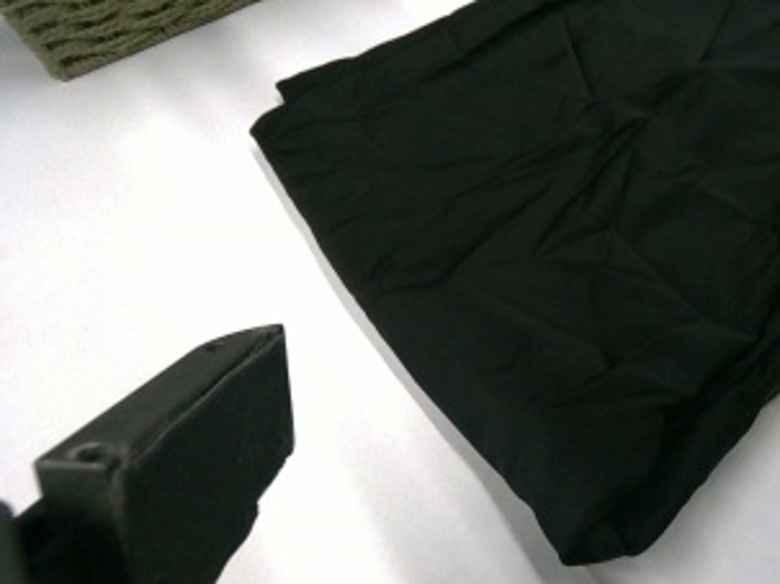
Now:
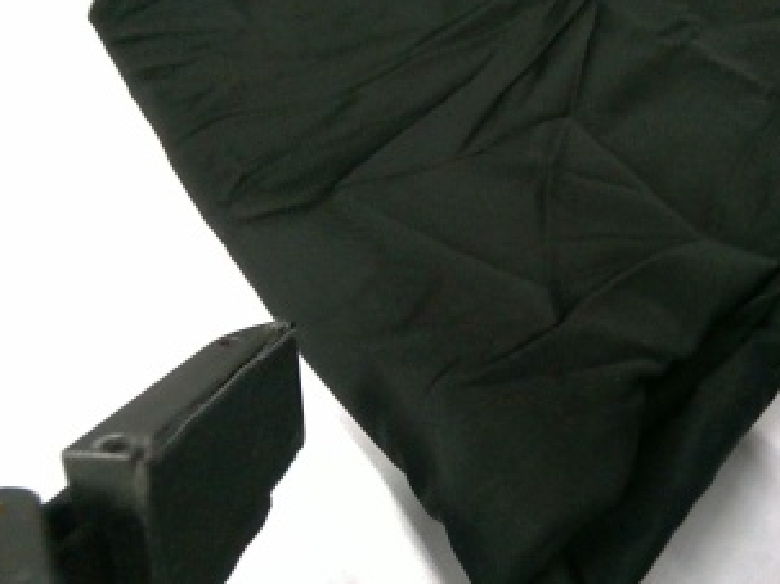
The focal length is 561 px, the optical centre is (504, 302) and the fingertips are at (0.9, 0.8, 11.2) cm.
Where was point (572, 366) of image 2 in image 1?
[619, 397]
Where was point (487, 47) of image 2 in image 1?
[551, 174]
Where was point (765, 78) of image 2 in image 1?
[749, 209]
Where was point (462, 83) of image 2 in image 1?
[533, 199]
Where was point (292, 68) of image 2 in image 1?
[408, 180]
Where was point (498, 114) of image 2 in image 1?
[561, 224]
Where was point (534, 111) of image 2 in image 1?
[587, 224]
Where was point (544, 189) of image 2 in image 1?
[595, 280]
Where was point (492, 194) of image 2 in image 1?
[559, 282]
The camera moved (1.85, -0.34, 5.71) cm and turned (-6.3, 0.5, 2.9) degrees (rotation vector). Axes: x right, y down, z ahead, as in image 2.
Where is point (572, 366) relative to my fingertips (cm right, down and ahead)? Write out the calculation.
Match in image 1: (619, 397)
Lens distortion: small
With the camera's turn undone = (619, 397) rotated by (6.3, -0.5, -2.9) degrees = (616, 329)
Shift in x = 616 − 572 = 44 px
Pixels from centre = 616 − 504 = 112 px
Depth = (focal length × move right − pixels from centre × move ahead) / shift = (561 × 1.85 − 112 × 5.71) / 44 = (1037.85 − 639.52) / 44 = 398.33 / 44 = 9.1 cm
Right of the camera = (x − centre x) × depth / focal length = (572 − 504) × 9.1 / 561 = 1.1 cm
Down from the camera = (y − centre y) × depth / focal length = (366 − 302) × 9.1 / 561 = 1.0 cm
From the fingertips = (right, down, depth) − fingertips = (1.1, 1.0, 9.1) − (0.9, 0.8, 11.2) = (0.2, 0.2, -2.1) cm
Is that point where the fingertips would close? yes
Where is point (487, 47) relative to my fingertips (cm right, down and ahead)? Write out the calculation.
Match in image 1: (551, 174)
Lens distortion: small
With the camera's turn undone = (551, 174) rotated by (6.3, -0.5, -2.9) degrees = (539, 105)
Shift in y = 105 − 47 = 58 px
Pixels from centre = 105 − 302 = -197 px
Depth = (focal length × move down − pixels from centre × move ahead) / shift = (561 × (-0.34) − (-197) × 5.71) / 58 = (-190.74 − (-1124.87)) / 58 = 934.13 / 58 = 16.1 cm
Right of the camera = (x − centre x) × depth / focal length = (487 − 504) × 16.1 / 561 = -0.5 cm
Down from the camera = (y − centre y) × depth / focal length = (47 − 302) × 16.1 / 561 = -7.3 cm
From the fingertips = (right, down, depth) − fingertips = (-0.5, -7.3, 16.1) − (0.9, 0.8, 11.2) = (-1.4, -8.1, 4.9) cm
Is that point where the fingertips would close? no
